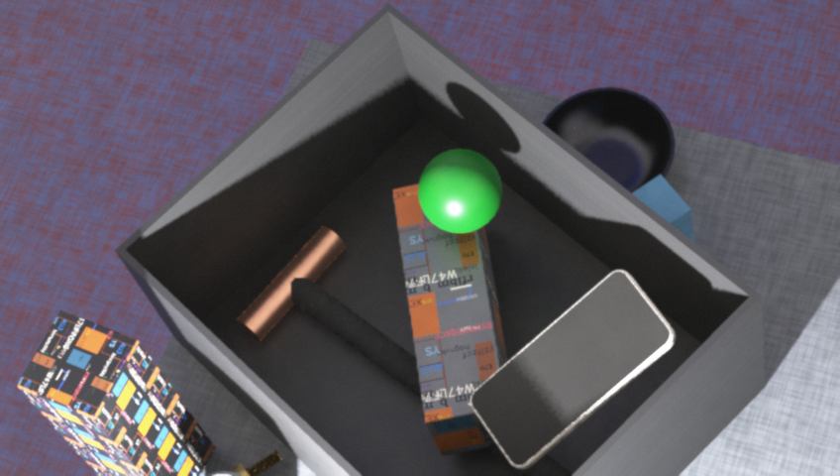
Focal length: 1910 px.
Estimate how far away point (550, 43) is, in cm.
253.8
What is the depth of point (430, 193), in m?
1.49
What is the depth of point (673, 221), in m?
1.54
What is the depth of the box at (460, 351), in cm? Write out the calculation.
Real span ~ 17.7 cm
Endpoints: (443, 229), (474, 448)
Span in pixels = sqrt((474 - 443)**2 + (448 - 229)**2) = 221 px
Distance from the camera = focal length * real span / span in pixels = 1910 * 17.7 / 221 = 153.0 cm
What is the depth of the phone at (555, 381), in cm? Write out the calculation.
Real span ~ 15.7 cm
Endpoints: (491, 436), (650, 302)
Span in pixels = sqrt((650 - 491)**2 + (436 - 302)**2) = 208 px
Distance from the camera = focal length * real span / span in pixels = 1910 * 15.7 / 208 = 144.2 cm
